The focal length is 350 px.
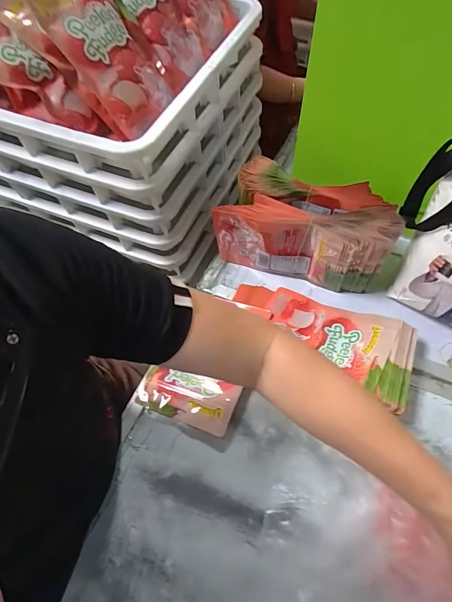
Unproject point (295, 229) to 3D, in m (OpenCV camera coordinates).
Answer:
(0.111, -0.111, 0.558)

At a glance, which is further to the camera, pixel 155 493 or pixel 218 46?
pixel 218 46

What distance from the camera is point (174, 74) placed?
602 mm

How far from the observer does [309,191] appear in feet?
1.923

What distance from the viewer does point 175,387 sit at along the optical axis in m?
0.562

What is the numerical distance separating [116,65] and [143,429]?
0.522 m

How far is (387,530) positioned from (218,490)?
0.226 metres

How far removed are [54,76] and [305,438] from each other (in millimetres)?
615

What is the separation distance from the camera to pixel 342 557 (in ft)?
1.357

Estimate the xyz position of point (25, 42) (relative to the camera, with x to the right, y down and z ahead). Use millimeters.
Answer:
(-254, -329, 491)

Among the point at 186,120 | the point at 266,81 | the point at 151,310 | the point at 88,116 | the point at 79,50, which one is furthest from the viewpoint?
the point at 266,81

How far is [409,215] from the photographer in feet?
1.836

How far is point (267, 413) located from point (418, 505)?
0.276 meters

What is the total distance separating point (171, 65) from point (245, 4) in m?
0.247

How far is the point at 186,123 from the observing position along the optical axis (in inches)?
23.93

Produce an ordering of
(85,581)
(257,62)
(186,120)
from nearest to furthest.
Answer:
(85,581) → (186,120) → (257,62)

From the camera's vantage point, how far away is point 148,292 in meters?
0.278

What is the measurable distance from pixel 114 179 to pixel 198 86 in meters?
0.206

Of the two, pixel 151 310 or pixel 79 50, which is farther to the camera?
pixel 79 50

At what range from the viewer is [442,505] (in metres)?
0.268

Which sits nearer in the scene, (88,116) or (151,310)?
(151,310)

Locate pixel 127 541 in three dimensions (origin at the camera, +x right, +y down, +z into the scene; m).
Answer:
(-0.129, 0.318, 0.460)

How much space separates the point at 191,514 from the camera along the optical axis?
1.558 feet
